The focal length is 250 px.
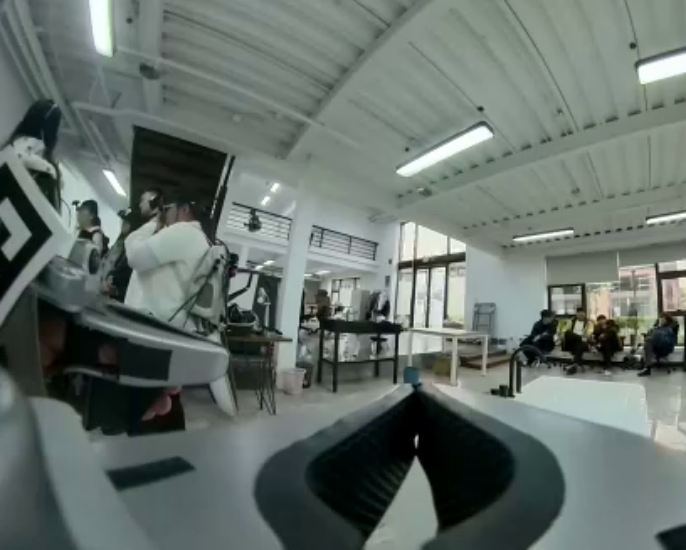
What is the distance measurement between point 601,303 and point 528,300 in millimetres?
1627

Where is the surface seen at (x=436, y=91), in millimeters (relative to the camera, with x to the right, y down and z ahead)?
(772, -1709, 1902)

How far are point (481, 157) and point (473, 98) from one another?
1000 mm

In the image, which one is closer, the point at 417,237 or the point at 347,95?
the point at 347,95

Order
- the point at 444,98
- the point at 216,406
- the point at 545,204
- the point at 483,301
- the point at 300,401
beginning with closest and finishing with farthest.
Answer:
the point at 444,98 < the point at 216,406 < the point at 300,401 < the point at 545,204 < the point at 483,301

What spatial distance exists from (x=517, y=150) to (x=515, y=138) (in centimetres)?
23.5

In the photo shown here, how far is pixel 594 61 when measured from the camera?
94.5cm

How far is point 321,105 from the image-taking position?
2.306 metres

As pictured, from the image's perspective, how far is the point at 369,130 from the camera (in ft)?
8.813

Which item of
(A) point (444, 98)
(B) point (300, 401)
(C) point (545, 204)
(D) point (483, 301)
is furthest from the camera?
(D) point (483, 301)

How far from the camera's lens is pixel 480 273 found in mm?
5659

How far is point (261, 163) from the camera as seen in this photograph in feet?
11.043

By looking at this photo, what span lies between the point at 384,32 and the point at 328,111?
0.936 meters

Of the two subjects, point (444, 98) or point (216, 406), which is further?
point (216, 406)

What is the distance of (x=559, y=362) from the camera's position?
4.017m

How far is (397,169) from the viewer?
2.775 meters

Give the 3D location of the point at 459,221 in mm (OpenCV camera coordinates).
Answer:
(2370, -1123, 4755)

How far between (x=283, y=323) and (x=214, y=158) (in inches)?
101.95

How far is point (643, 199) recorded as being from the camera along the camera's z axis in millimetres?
2037

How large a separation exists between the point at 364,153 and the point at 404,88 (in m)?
1.241

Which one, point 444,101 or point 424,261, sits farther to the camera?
point 424,261

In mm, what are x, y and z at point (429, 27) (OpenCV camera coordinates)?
(507, -1821, 1315)

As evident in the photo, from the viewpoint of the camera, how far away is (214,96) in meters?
2.475
